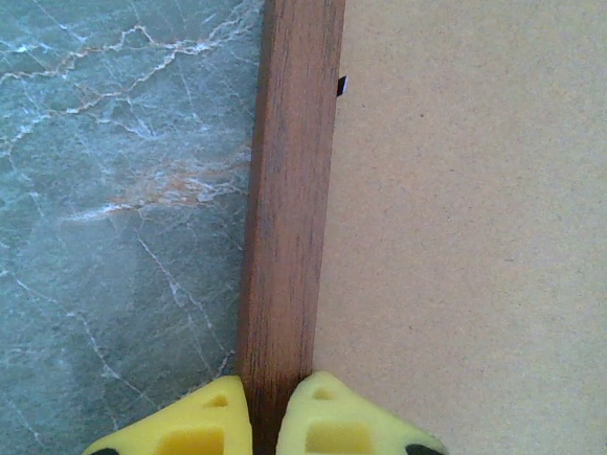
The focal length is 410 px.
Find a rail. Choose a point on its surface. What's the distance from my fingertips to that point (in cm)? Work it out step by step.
Where the fingertips would meet: at (272, 400), depth ≈ 9.4 cm
Rail: at (288, 205), depth ≈ 8.9 cm
Forward = object depth - fingertip depth = 8.9 - 9.4 = -0.5 cm
Right of the fingertips ≈ 0.3 cm
Down from the fingertips ≈ -4.4 cm
Total distance = √(forward² + right² + down²) = √((-0.5)² + 0.3² + (-4.4)²) = 4.4 cm
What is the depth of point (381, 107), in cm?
10.4
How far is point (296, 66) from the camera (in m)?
0.088
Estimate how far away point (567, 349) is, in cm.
12.3
